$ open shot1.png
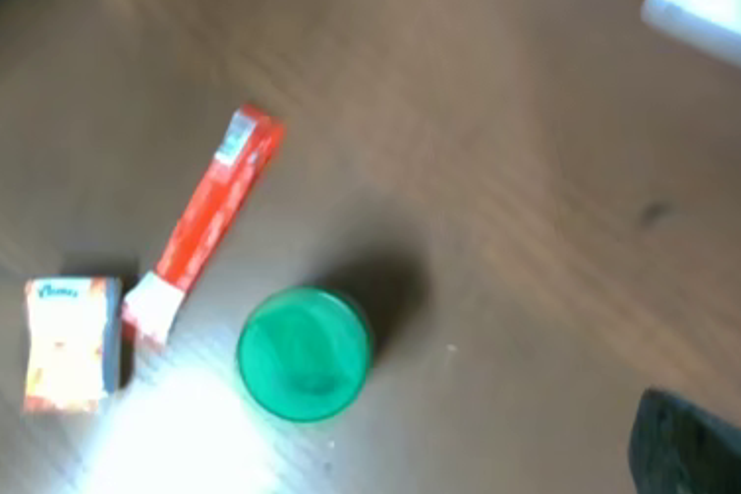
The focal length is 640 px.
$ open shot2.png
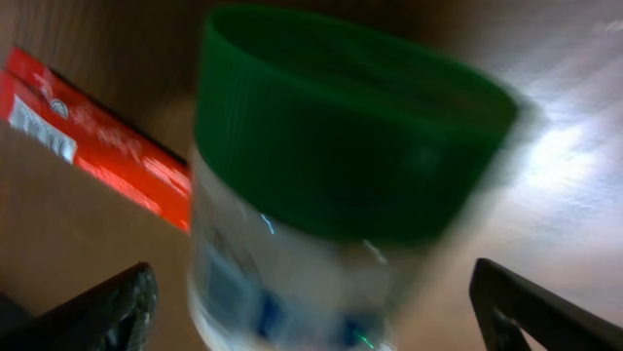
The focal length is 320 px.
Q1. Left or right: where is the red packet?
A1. Left.

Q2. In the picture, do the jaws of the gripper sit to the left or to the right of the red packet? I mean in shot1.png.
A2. Right.

